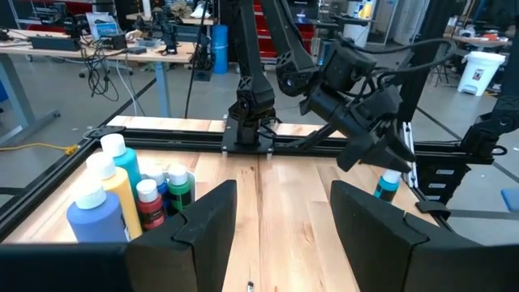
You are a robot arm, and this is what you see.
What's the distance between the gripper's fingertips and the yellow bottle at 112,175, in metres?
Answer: 0.284 metres
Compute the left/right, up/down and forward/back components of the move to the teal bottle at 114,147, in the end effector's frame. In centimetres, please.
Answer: 20.4 centimetres left, then 6.0 centimetres down, then 22.5 centimetres forward
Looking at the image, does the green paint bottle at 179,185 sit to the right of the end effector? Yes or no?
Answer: No
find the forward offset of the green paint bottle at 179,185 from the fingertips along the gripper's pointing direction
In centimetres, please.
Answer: 25.4 centimetres
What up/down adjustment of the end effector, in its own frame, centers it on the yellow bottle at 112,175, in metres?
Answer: 0.084 metres down
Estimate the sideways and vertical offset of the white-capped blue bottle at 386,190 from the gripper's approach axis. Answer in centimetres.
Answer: 21.0 centimetres right, then 17.3 centimetres down
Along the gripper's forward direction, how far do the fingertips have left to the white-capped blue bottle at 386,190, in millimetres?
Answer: 315 millimetres
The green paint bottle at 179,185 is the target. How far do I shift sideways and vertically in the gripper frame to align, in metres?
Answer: 0.134 metres left, then 0.131 metres down
